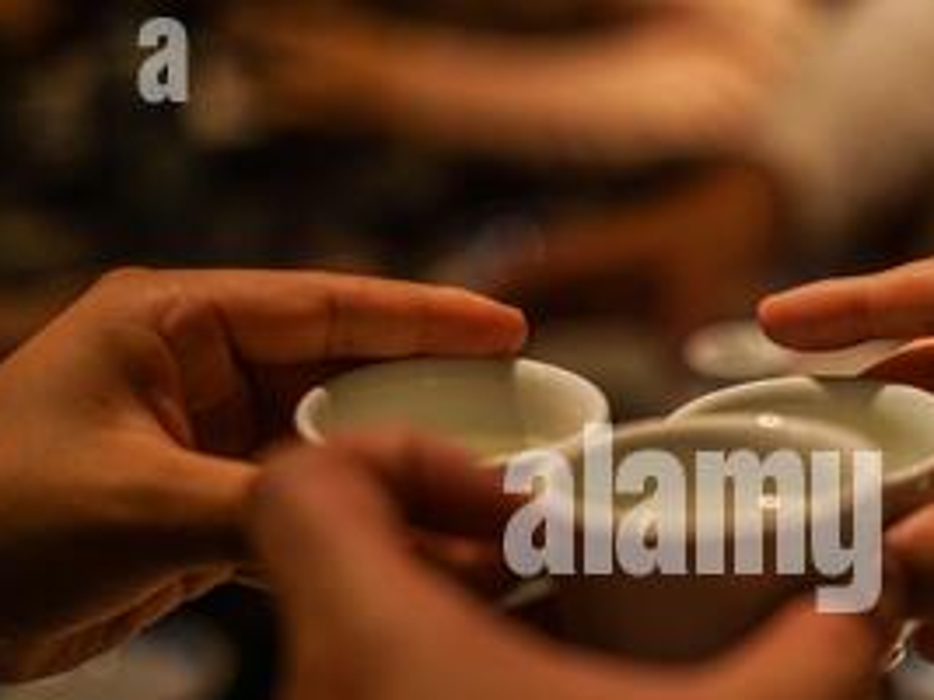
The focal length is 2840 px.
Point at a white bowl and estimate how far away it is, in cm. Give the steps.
Location: (456, 404)
Endpoints: (299, 404), (606, 404)
Apparent span = 606 - 299 = 307 px
True span ≈ 6.1 cm
Depth = focal length × true span / apparent span = 2840 × 6.1 / 307 = 56.4 cm
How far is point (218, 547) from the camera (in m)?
0.53
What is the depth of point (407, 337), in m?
0.57
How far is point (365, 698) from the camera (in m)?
0.42
